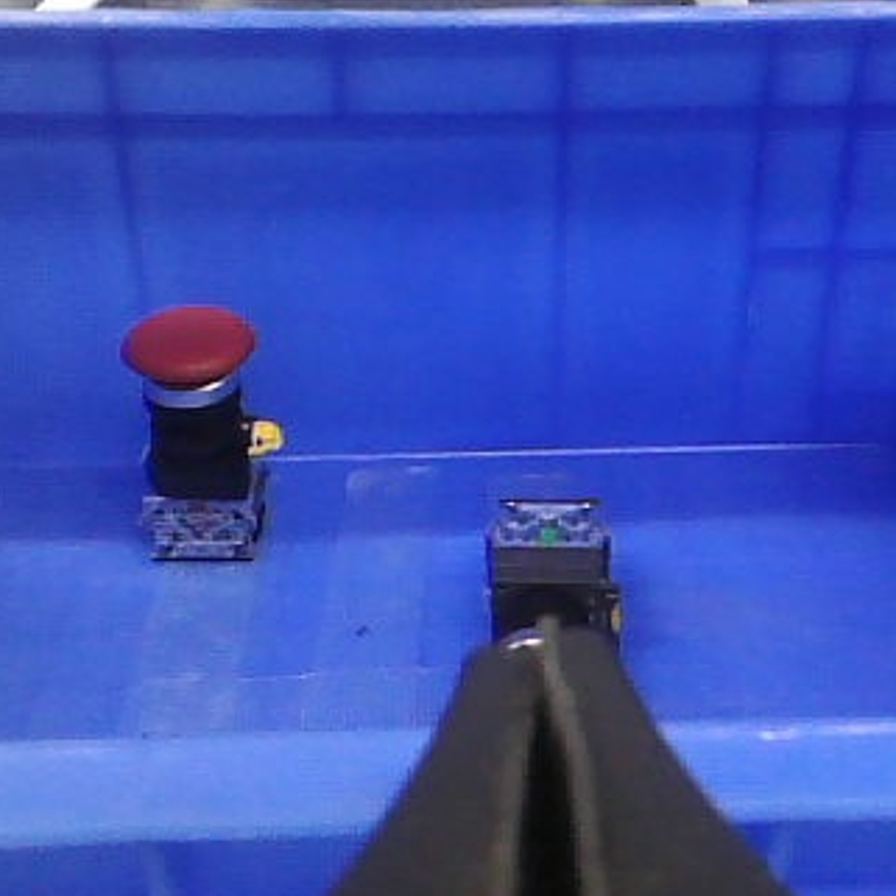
(1) How wide does the hand have to open to take the red button, in cm?
Solution: 4 centimetres
(2) Estimate the distance between the camera and the red button. Report lengths in cm.
Solution: 40 centimetres
